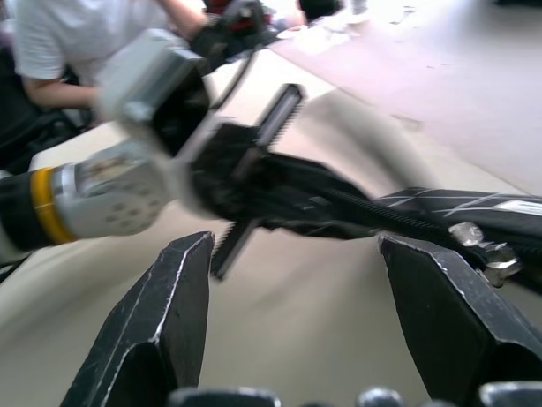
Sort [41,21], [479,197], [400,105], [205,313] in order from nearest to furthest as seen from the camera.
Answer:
[205,313] → [479,197] → [400,105] → [41,21]

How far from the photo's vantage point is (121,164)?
0.758ft

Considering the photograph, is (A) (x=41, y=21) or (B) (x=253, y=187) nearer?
(B) (x=253, y=187)

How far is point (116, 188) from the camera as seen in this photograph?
0.230m

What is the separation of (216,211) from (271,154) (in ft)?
0.140

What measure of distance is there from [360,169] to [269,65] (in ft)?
1.055

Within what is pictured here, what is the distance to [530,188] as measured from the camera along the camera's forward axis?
0.231 metres

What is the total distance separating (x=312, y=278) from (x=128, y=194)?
0.438ft

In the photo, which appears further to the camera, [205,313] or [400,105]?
[400,105]

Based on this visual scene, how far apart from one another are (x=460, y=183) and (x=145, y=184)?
0.224 metres

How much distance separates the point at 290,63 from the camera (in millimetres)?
531

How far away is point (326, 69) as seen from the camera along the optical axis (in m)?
0.476

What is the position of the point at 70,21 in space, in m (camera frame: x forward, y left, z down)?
(0.884, 0.515, -0.467)

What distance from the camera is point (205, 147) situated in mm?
180

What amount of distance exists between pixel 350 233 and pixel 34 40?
3.474ft

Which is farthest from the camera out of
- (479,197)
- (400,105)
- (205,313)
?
(400,105)

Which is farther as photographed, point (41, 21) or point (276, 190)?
point (41, 21)

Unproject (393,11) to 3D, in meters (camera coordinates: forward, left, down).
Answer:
(0.548, -0.194, -0.304)

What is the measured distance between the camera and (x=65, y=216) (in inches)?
8.94

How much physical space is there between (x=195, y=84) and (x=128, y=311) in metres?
0.127

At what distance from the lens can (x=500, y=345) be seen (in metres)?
0.058

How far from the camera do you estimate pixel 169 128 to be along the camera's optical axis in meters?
0.168

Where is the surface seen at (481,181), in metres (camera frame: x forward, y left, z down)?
(0.248, -0.151, -0.016)
